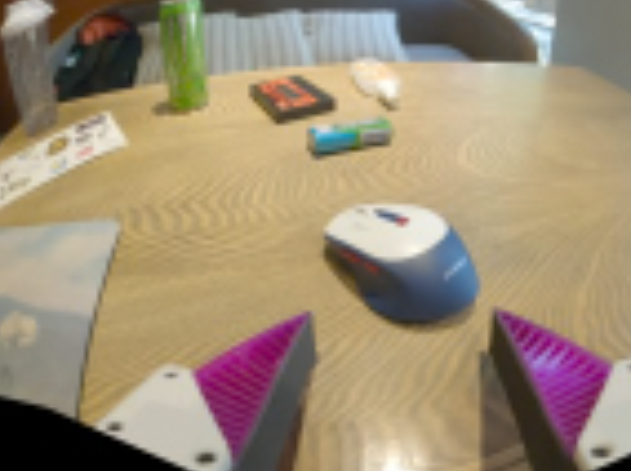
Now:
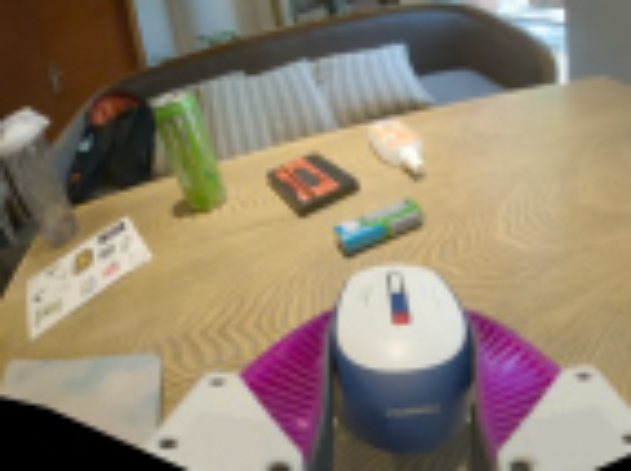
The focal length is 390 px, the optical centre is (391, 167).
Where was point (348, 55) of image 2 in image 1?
[339, 13]
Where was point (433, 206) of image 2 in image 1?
[401, 131]
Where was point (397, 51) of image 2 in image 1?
[387, 17]
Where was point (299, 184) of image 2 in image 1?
[280, 96]
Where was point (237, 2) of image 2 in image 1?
out of view
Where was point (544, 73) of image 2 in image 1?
[525, 57]
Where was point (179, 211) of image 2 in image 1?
[161, 110]
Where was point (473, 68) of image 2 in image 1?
[456, 46]
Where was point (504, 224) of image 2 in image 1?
[466, 154]
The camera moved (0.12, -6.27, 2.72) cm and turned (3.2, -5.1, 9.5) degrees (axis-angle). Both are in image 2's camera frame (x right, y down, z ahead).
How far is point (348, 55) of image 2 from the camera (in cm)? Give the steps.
In image 1: (339, 13)
Lens distortion: too large to triangulate
Estimated depth ≈ 140.7 cm
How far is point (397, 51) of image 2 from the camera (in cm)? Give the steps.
In image 1: (387, 17)
Lens distortion: too large to triangulate
Estimated depth ≈ 142.8 cm
